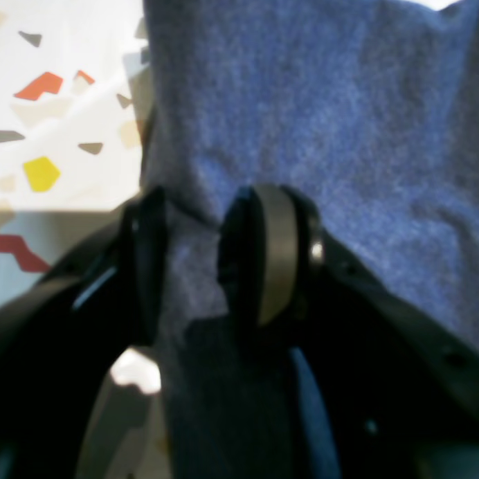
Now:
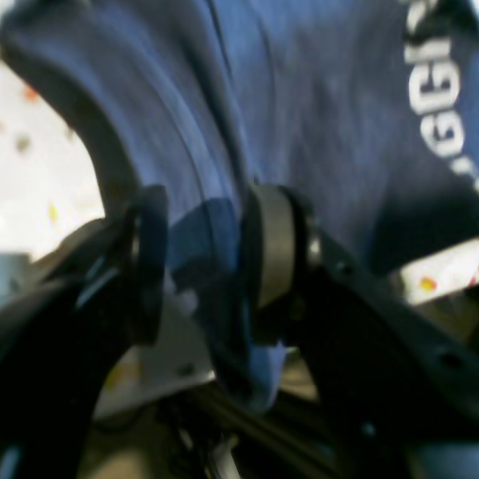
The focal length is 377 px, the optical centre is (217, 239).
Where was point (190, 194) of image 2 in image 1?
hidden
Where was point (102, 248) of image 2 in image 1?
on the gripper
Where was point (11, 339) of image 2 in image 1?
on the gripper
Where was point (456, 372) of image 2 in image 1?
on the gripper
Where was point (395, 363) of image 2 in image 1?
on the gripper
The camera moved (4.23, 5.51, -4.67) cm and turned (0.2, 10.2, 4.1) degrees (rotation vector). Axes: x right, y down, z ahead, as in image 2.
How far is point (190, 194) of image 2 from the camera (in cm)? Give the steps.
In image 1: hidden, so can't triangulate
Depth ≈ 16.5 cm
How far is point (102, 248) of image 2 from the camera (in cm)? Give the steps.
In image 1: it moves with the camera, so can't triangulate
Depth ≈ 9.0 cm
